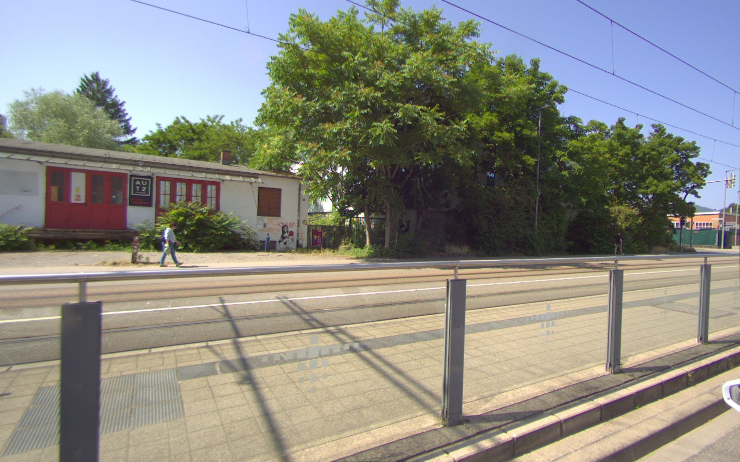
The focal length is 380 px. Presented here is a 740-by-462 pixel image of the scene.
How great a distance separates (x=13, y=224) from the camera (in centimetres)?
1635

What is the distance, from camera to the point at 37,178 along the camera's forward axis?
658 inches

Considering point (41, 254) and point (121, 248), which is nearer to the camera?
point (41, 254)

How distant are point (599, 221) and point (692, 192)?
1244 centimetres

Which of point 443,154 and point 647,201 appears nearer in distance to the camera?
point 443,154

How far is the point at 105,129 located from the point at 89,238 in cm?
2650

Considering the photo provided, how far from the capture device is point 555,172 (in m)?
24.7

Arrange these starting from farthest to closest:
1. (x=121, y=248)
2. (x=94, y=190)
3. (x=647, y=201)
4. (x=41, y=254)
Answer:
1. (x=647, y=201)
2. (x=94, y=190)
3. (x=121, y=248)
4. (x=41, y=254)

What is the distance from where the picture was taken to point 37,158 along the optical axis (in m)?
16.5

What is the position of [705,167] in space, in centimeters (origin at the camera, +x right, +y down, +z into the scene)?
(3137, -599, 3581)

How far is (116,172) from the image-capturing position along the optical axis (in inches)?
716

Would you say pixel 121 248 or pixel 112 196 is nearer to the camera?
pixel 121 248

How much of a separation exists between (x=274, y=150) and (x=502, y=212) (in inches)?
561

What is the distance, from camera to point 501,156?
22.8 m

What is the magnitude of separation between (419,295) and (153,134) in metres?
35.5

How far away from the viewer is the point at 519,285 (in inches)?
377

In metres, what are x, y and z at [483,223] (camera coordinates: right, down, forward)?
(6.47, -0.57, 22.17)

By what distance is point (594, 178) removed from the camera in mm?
26113

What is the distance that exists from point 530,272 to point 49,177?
67.3ft

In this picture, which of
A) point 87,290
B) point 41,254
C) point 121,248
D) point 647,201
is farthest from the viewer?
point 647,201

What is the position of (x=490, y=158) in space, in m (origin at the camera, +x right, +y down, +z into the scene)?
(8.31, -5.11, 26.78)

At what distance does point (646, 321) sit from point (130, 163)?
2081 cm

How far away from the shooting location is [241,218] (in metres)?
19.4
